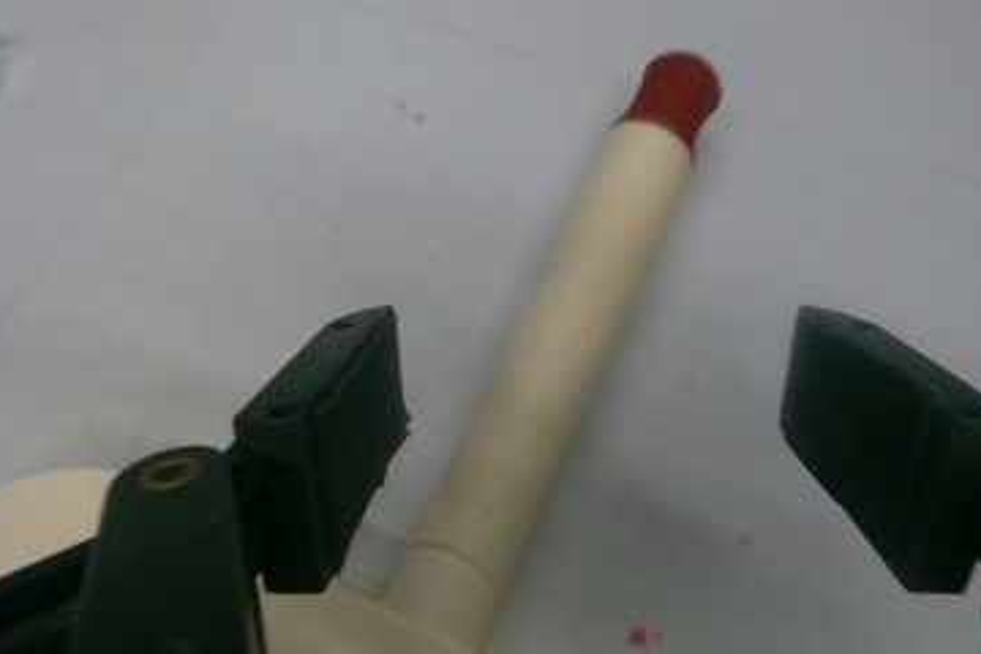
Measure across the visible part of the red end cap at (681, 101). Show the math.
True span: about 2.0 cm
Opposite edges: (642, 83), (709, 114)
Span in pixels = sqrt((709 - 642)^2 + (114 - 83)^2) = 74 px
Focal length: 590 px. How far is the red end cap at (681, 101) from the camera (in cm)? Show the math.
Distance = focal length * true span / span in pixels = 590 * 2.0 / 74 = 15.9 cm
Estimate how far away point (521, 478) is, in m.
0.120
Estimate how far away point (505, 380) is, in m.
0.131
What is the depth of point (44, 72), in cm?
15.7
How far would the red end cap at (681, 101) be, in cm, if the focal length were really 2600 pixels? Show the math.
Distance = focal length * true span / span in pixels = 2600 * 2.0 / 74 = 70.3 cm
